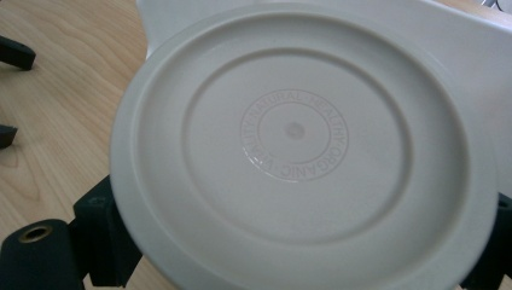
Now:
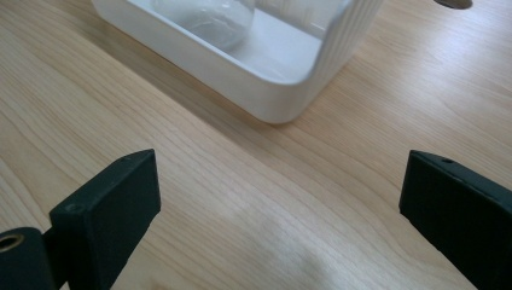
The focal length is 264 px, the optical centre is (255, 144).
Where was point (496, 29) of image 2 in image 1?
out of view
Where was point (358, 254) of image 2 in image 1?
out of view
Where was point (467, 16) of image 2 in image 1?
out of view
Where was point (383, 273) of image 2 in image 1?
out of view
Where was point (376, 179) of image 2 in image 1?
out of view
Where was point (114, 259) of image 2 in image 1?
on the gripper
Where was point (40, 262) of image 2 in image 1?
on the gripper
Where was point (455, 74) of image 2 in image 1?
out of view
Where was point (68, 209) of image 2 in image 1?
on the gripper
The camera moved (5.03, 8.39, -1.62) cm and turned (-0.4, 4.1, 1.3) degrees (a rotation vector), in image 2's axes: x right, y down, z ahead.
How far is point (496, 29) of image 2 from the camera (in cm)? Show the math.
Same point in image 1: out of view, so can't triangulate
Depth by eye ≈ 27.7 cm
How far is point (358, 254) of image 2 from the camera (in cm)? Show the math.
Same point in image 1: out of view, so can't triangulate
Depth by eye ≈ 14.6 cm
